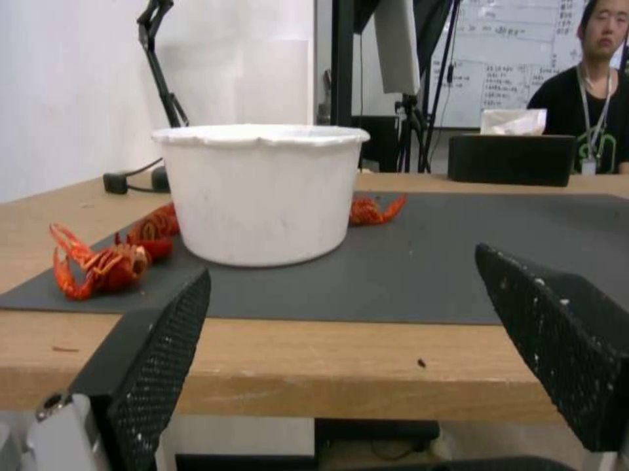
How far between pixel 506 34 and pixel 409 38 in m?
1.74

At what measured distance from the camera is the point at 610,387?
0.07m

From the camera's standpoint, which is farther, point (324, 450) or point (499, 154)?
point (324, 450)

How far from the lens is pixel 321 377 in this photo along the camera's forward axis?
0.18 meters

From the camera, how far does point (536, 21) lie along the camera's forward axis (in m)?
2.38

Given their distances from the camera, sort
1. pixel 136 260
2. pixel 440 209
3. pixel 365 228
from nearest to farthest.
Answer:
pixel 136 260 → pixel 365 228 → pixel 440 209

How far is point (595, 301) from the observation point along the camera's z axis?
7.9 cm

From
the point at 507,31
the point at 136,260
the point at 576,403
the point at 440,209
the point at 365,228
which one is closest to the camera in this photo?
the point at 576,403

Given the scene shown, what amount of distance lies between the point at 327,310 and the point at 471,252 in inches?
7.18

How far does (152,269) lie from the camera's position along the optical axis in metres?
0.29

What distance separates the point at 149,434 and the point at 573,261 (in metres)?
0.38

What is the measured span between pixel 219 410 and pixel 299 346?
0.176ft

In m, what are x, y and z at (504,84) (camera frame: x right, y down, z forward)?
(1.488, -0.913, 2.489)

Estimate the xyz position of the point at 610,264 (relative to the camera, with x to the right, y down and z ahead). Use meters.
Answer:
(0.288, 0.017, 0.309)

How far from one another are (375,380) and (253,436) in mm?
1008

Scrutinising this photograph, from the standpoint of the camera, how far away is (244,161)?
0.844 feet

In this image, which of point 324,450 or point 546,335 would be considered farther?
point 324,450

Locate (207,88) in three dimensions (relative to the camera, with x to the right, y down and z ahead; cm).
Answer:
(-25.4, -27.3, 76.9)

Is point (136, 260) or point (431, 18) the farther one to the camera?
point (431, 18)

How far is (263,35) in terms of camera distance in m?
0.74

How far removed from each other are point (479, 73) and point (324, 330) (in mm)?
2774

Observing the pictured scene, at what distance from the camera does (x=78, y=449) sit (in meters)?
0.06

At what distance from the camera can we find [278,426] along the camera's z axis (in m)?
1.05
